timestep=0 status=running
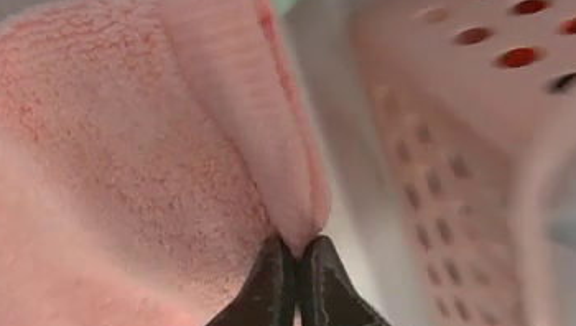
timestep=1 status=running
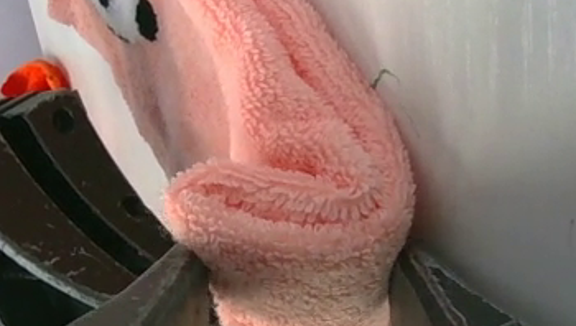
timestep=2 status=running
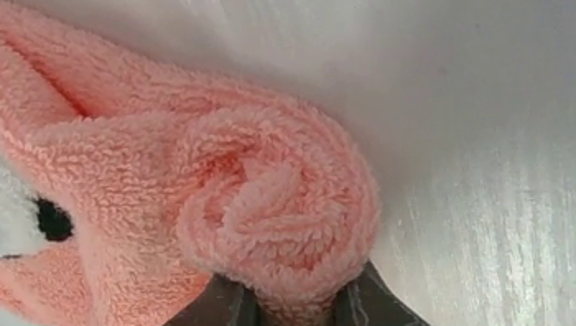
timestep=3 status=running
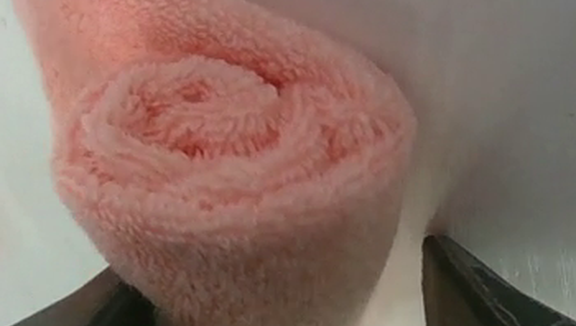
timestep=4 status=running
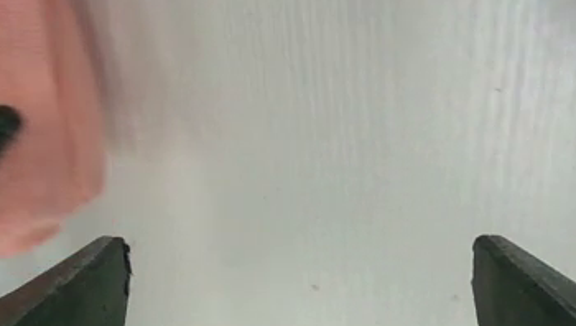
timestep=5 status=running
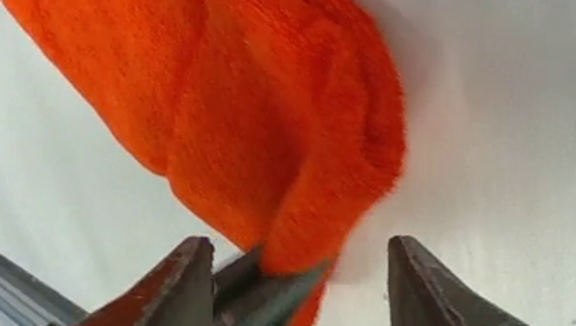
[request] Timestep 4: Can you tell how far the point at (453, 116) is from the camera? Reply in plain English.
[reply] I'd say 23.7 cm.
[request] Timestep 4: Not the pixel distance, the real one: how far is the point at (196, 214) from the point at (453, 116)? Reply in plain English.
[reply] Estimated: 15.6 cm.
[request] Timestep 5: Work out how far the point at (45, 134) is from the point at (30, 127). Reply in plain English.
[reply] Just about 1.7 cm.
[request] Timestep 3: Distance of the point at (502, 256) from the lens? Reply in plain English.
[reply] Approximately 14.0 cm.
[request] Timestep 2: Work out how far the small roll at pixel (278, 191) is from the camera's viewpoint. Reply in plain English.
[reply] Approximately 12.5 cm.
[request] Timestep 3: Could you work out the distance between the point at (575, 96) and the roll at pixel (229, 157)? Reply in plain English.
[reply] About 5.5 cm apart.
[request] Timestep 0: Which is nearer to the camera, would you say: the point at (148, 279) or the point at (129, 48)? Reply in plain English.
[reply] The point at (129, 48), by the look of it.
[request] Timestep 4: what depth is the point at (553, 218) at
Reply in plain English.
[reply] I'd estimate 22.9 cm.
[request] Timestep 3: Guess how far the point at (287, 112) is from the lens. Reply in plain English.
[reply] Maybe 11.9 cm.
